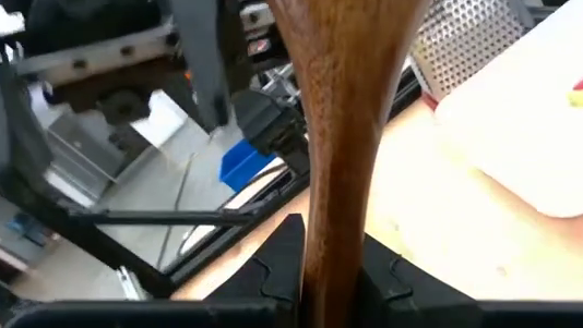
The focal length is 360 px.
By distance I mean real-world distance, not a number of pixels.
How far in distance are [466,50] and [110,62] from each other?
41.7 centimetres

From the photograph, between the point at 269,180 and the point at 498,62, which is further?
the point at 269,180

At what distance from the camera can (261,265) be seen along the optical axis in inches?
2.78

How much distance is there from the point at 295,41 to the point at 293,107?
500 millimetres

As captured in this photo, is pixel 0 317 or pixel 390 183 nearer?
pixel 390 183

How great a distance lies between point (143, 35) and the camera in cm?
16.2

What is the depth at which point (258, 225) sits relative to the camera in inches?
24.60

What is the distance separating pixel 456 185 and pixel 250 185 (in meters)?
0.457

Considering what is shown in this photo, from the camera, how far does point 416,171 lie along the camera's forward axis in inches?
17.68

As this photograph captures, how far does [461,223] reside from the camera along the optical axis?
0.355 m

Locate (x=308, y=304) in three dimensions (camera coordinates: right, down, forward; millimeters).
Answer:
(3, 29, 74)

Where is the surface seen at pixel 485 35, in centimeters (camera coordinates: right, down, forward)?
(22.8, -15.2, 42.7)

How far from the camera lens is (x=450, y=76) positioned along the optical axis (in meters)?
0.455

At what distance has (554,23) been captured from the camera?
1.103 feet

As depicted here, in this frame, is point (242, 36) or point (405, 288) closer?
point (405, 288)

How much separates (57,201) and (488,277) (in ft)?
2.026

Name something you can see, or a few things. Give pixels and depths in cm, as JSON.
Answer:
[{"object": "brown wooden spoon", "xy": [346, 100], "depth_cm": 6.2}]

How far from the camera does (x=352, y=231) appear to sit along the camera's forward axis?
2.78 inches
